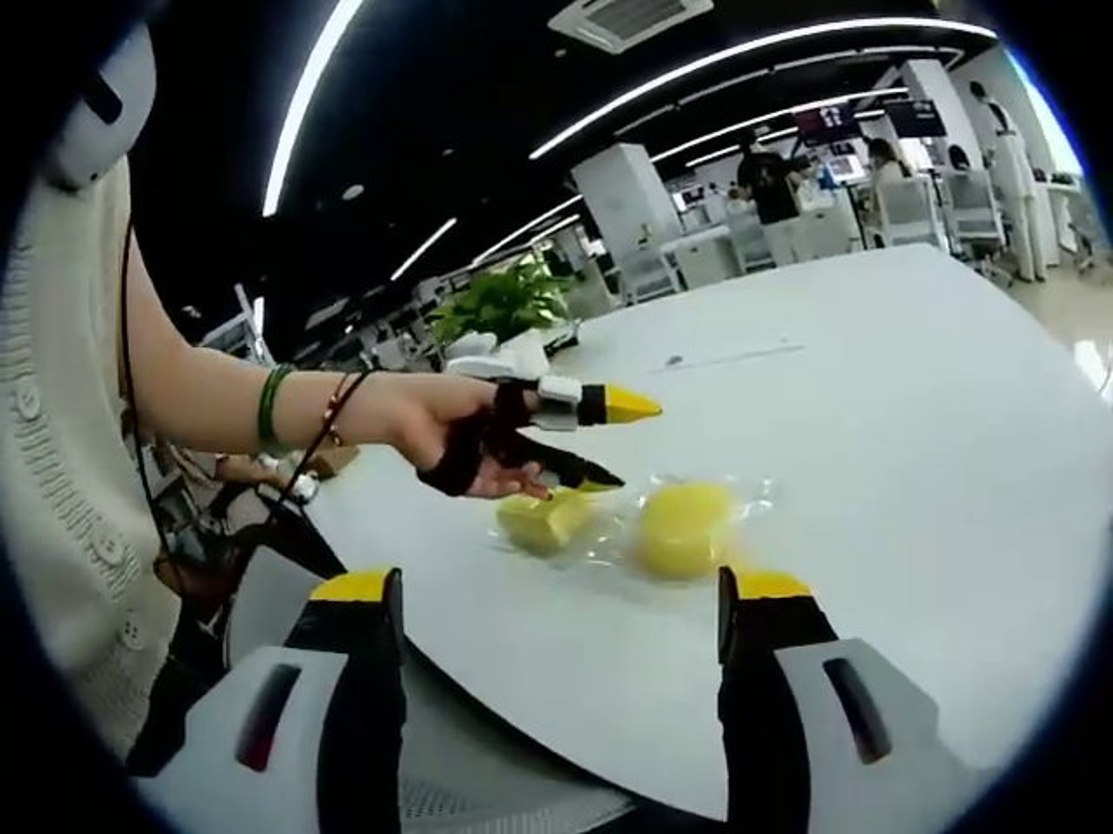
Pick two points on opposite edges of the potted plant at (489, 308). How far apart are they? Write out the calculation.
True size ≈ 39.7 cm
Opposite edges: (434, 327), (571, 281)
Size in pixels = sqrt((571 - 434)^2 + (327 - 281)^2) = 145 px
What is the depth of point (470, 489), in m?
0.278
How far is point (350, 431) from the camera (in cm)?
23.7
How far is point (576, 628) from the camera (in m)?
0.257
